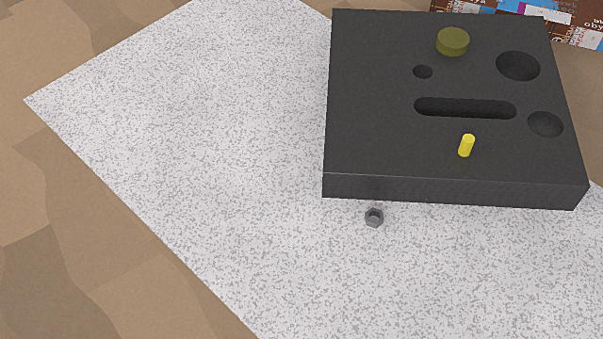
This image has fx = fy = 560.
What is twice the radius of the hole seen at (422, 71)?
17 mm

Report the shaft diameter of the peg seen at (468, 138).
9 mm

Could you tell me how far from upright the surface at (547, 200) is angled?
0 degrees

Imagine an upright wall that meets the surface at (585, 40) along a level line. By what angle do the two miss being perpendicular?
90 degrees

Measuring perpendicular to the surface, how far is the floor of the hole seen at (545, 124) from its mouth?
6 mm

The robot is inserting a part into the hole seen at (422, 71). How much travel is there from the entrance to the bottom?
8 mm

